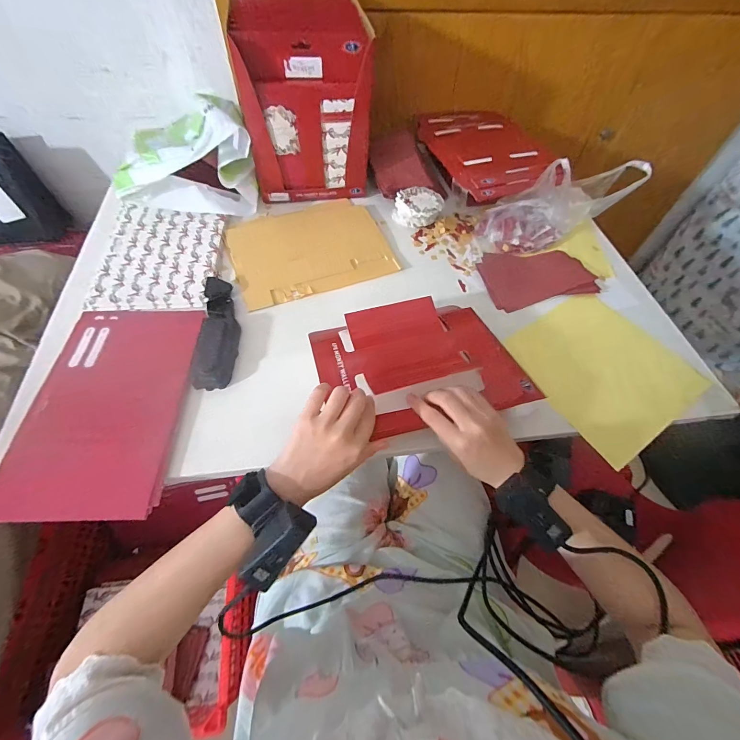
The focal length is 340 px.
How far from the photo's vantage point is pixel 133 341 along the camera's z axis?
492 millimetres

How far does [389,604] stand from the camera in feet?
1.284

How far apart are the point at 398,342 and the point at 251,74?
0.454 meters

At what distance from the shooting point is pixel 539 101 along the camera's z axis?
0.804 metres

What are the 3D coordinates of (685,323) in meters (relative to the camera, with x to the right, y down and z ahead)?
(1.084, -0.159, 1.182)

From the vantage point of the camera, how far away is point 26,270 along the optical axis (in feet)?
2.222

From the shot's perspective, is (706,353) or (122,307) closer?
(122,307)

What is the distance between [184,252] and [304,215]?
0.732ft

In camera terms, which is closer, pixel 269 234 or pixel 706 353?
pixel 269 234

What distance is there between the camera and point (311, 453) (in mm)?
315

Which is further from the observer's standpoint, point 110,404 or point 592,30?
point 592,30

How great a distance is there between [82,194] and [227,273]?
0.566 m

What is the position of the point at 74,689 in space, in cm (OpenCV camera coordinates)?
(-20.8, 22.5, 24.1)

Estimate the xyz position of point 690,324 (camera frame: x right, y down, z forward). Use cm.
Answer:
(109.0, -15.6, 116.7)

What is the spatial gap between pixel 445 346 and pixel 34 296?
0.772m

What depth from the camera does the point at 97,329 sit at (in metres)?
0.479

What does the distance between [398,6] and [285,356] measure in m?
0.693

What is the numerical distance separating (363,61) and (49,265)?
0.724 metres

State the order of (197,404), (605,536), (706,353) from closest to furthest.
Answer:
(605,536)
(197,404)
(706,353)

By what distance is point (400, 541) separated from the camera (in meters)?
0.512

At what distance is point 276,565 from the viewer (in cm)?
26.8

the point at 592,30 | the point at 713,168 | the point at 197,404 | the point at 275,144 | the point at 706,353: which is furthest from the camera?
the point at 706,353

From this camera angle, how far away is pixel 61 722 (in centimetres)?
23.0
